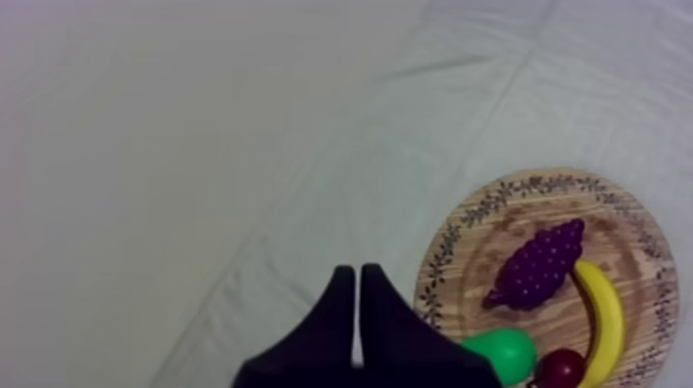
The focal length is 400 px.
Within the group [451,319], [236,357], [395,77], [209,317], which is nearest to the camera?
[451,319]

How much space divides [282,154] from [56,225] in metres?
0.336

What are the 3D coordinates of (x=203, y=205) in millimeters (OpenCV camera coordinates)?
(-196, 12, 524)

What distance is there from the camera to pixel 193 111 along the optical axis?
1.492ft

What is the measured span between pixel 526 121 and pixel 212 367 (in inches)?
22.89

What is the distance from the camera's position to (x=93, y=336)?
46.1 centimetres

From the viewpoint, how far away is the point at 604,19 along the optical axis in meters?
0.520

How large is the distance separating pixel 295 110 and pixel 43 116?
1.139ft

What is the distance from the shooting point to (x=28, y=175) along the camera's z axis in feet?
1.100

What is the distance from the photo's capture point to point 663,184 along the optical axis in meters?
0.399

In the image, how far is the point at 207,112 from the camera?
0.469m

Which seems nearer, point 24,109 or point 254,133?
point 24,109

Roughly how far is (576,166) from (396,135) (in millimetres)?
263

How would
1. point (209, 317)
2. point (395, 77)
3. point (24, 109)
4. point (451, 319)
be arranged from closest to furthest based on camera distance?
point (24, 109) < point (451, 319) < point (209, 317) < point (395, 77)

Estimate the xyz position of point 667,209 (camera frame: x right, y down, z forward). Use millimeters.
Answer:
(409, 16, 385)

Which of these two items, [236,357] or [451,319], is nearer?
[451,319]

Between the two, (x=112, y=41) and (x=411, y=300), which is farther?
(x=411, y=300)

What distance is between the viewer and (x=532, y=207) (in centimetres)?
45.7

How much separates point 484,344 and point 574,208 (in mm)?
204

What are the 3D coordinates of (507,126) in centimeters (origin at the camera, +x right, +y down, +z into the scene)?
(22.5, -9.9, 51.9)

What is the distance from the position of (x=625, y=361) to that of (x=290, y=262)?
18.22 inches

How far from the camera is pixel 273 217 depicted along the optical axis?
1.985 ft

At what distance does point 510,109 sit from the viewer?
0.527 meters
